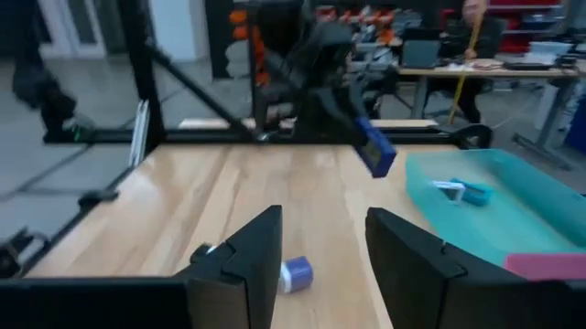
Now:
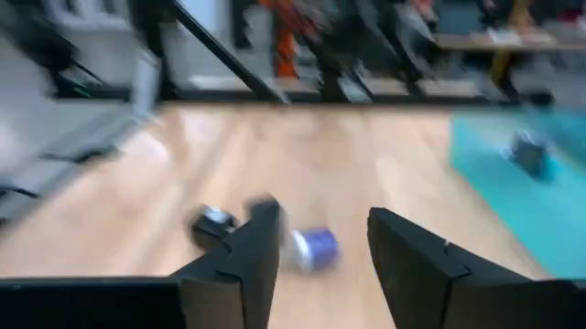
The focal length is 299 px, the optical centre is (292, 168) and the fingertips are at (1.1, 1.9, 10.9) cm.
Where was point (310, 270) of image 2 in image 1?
[289, 291]
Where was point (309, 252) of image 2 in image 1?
[288, 276]
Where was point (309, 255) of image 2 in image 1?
[288, 279]
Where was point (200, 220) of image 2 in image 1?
[195, 255]
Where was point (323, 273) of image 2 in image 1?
[301, 293]
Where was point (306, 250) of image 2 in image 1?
[286, 275]
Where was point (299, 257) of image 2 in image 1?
[282, 281]
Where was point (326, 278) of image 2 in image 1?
[303, 297]
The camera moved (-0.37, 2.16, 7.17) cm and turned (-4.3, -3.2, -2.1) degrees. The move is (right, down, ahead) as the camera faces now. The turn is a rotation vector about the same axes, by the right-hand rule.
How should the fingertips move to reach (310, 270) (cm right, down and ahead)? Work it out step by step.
Same point in image 1: (289, 291)
Lens distortion: small
With the camera's turn undone = (289, 291) rotated by (4.3, 3.2, 2.1) degrees = (302, 266)
Disparity in x = 302 − 310 = -8 px, too small to triangulate
Depth ≈ 26.7 cm
Right of the camera = (x − centre x) × depth ÷ focal length = (310 − 292) × 26.7 ÷ 299 = 1.6 cm
Down from the camera = (y − centre y) × depth ÷ focal length = (270 − 168) × 26.7 ÷ 299 = 9.1 cm
Offset = (right, down, depth) − fingertips = (1.6, 9.1, 26.7) − (1.1, 1.9, 10.9) = (0.5, 7.2, 15.8) cm
Between the fingers? no
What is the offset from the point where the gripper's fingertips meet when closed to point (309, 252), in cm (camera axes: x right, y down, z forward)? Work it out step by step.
Same point in image 1: (288, 276)
Lens distortion: small
With the camera's turn undone = (288, 276) rotated by (4.3, 3.2, 2.1) degrees = (301, 251)
Disparity in x = 301 − 309 = -8 px, too small to triangulate
Depth ≈ 26.2 cm
Right of the camera = (x − centre x) × depth ÷ focal length = (309 − 292) × 26.2 ÷ 299 = 1.5 cm
Down from the camera = (y − centre y) × depth ÷ focal length = (252 − 168) × 26.2 ÷ 299 = 7.4 cm
Offset = (right, down, depth) − fingertips = (1.5, 7.4, 26.2) − (1.1, 1.9, 10.9) = (0.4, 5.5, 15.3) cm
Between the fingers? no
